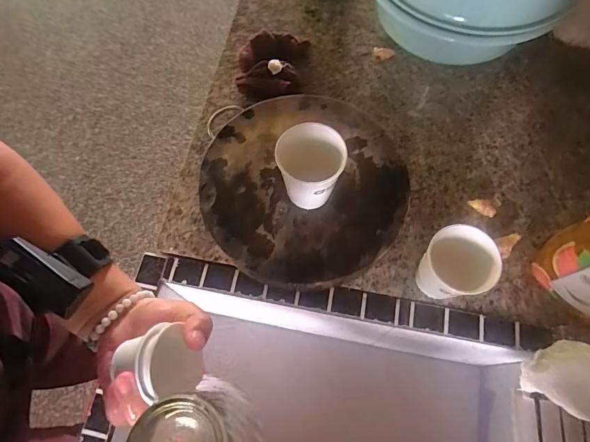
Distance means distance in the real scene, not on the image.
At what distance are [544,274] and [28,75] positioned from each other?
1832 mm

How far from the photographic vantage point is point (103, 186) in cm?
140.3

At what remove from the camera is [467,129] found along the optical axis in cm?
57.6

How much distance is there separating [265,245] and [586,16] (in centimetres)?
58.6

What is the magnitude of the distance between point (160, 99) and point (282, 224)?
1.21 meters

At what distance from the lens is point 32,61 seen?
1.58m

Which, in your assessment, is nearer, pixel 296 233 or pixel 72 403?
pixel 296 233

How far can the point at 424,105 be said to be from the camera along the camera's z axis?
0.59 m

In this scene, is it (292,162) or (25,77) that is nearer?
(292,162)

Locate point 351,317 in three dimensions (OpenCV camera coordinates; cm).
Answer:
(6.9, 11.7, 48.3)

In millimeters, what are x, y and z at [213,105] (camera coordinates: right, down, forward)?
(-122, -174, 591)

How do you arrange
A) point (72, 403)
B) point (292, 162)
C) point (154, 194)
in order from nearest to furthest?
1. point (292, 162)
2. point (72, 403)
3. point (154, 194)

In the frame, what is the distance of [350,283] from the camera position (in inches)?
19.52

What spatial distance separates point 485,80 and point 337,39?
0.781 feet

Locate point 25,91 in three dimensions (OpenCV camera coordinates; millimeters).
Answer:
(-1047, -504, 1518)

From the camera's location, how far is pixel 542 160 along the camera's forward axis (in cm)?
55.7

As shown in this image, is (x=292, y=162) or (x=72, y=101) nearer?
(x=292, y=162)

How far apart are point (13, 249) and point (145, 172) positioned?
46.48 inches

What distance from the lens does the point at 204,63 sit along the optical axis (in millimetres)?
1522

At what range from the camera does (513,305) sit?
19.11 inches

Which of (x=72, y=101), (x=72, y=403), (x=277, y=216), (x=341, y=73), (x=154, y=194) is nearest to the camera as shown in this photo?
(x=277, y=216)

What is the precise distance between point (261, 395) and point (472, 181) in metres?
0.47

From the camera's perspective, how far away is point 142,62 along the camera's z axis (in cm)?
157.8
